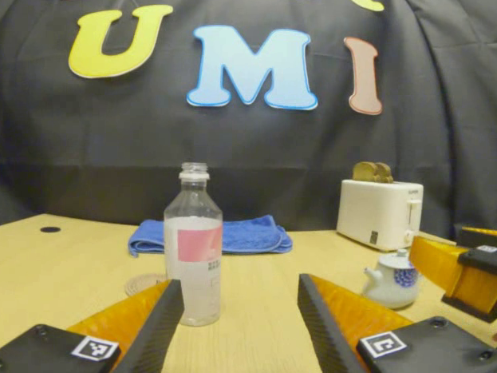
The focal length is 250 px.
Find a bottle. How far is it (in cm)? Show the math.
Position in the image: (191, 214)
Edges: (164, 244), (221, 244)
Size in pixels = 221 - 164 = 57 px
True size: about 5.9 cm
Distance = focal length * true size / size in pixels = 250 * 5.9 / 57 = 25.9 cm
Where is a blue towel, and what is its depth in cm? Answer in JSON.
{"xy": [254, 236], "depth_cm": 57.0}
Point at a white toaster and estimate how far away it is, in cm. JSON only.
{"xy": [379, 206], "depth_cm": 50.7}
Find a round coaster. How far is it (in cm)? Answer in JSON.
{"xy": [148, 279], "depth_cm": 36.1}
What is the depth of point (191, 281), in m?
0.242
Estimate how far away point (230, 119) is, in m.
0.691
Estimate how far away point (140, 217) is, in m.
0.683
